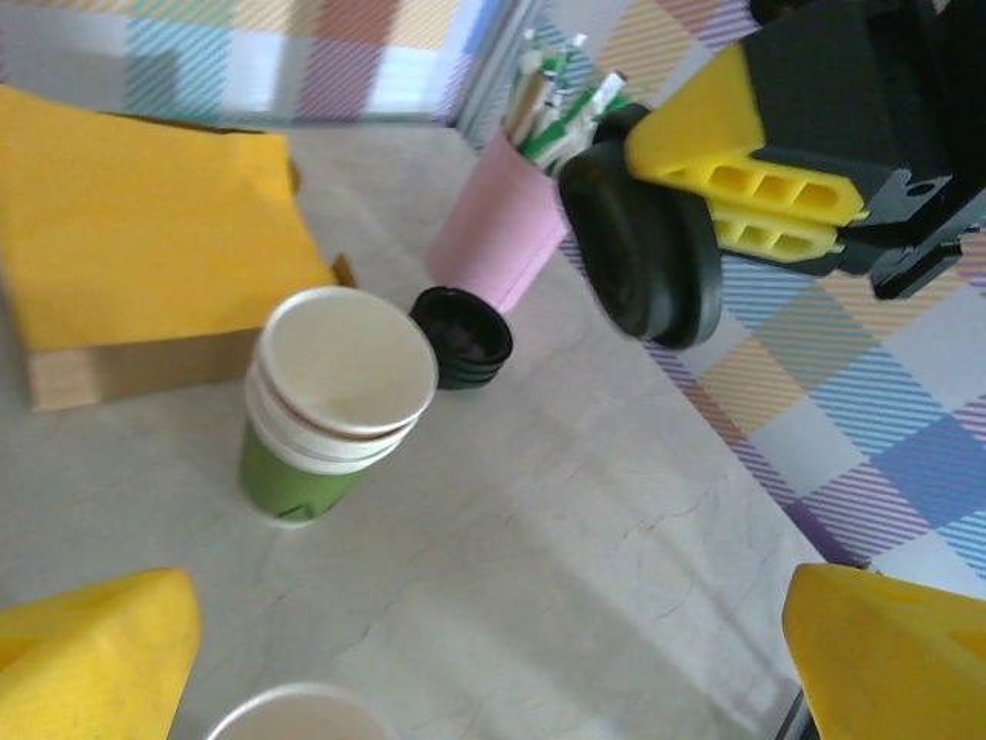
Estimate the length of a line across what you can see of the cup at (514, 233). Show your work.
Physical size: about 9.8 cm
Endpoints: (457, 201), (551, 254)
Size in the image = sqrt((551 - 457)^2 + (254 - 201)^2) = 108 px
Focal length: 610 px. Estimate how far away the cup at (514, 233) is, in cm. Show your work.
Distance = focal length * physical size / size in the image = 610 * 9.8 / 108 = 55.4 cm
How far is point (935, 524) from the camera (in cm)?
59.4
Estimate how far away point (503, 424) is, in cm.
51.8
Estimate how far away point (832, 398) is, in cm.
62.9
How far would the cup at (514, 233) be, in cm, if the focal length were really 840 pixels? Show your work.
Distance = focal length * physical size / size in the image = 840 * 9.8 / 108 = 76.2 cm
